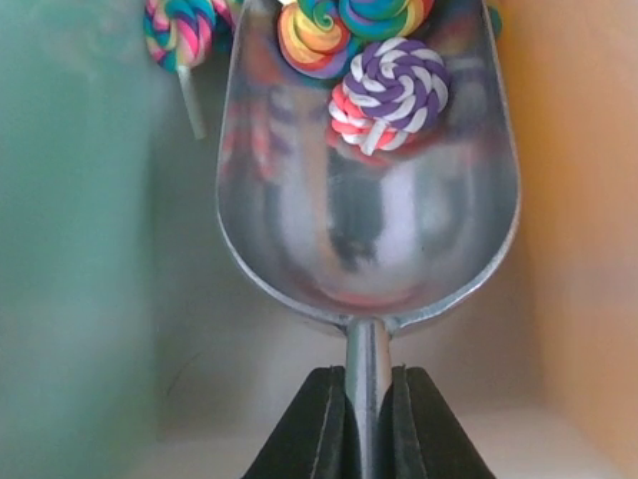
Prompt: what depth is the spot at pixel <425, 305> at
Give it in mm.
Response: 106 mm

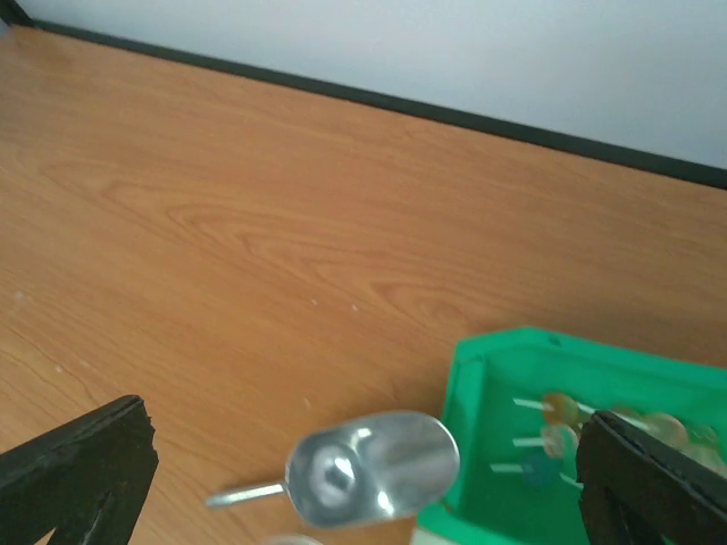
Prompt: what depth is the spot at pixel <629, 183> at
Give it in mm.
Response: 387 mm

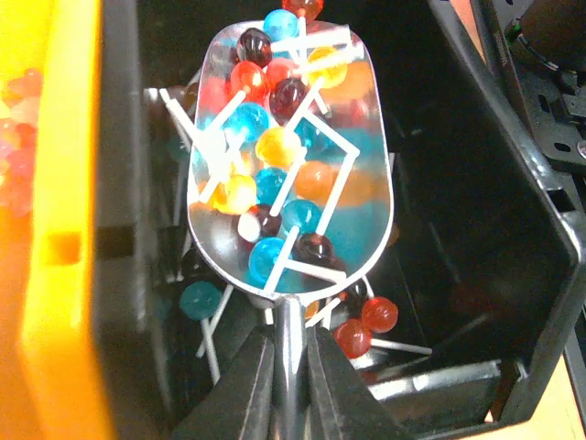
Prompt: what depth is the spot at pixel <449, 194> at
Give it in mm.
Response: 131 mm

